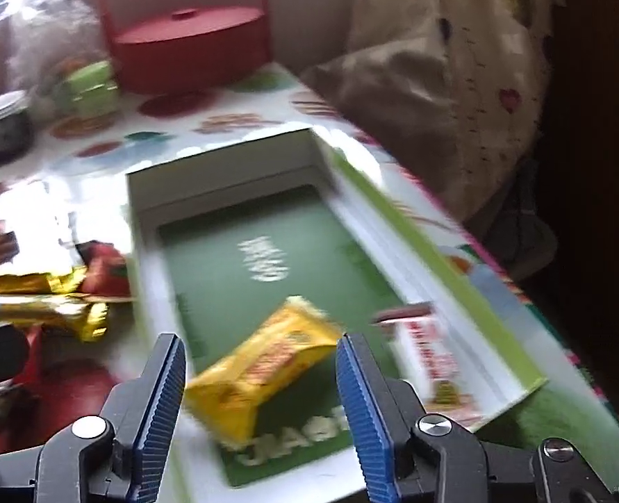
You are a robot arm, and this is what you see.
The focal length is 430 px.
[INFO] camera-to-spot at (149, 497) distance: 6.9 cm
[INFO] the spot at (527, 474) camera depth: 7.0 cm
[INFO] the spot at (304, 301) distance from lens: 22.0 cm
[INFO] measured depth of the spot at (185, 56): 46.2 cm
